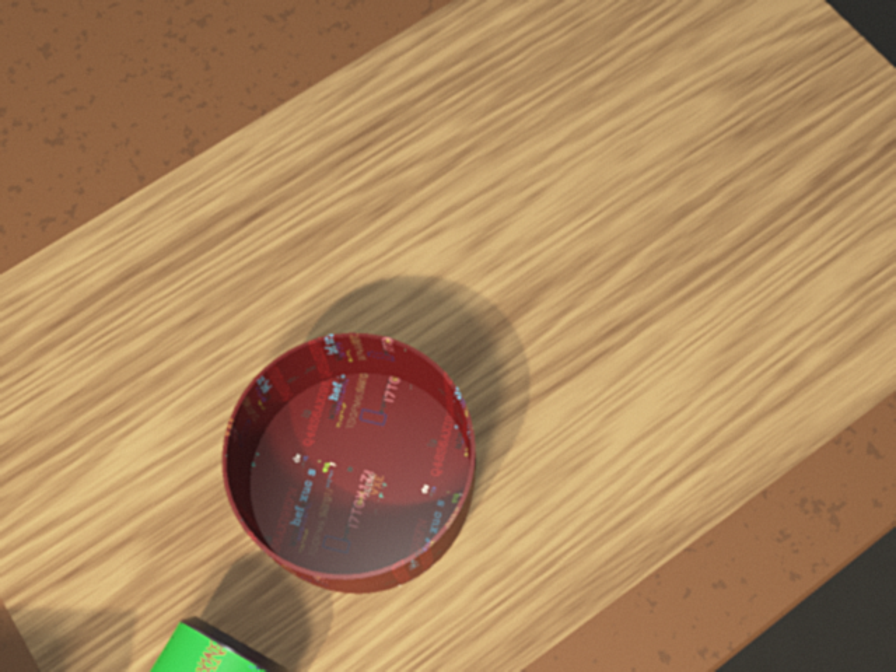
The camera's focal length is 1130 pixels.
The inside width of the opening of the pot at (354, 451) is 4.1 inches.
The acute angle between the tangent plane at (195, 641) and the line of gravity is 66°.
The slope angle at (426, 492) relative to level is 0°.
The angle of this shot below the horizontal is 68°.
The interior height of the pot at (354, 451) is 1.8 inches.
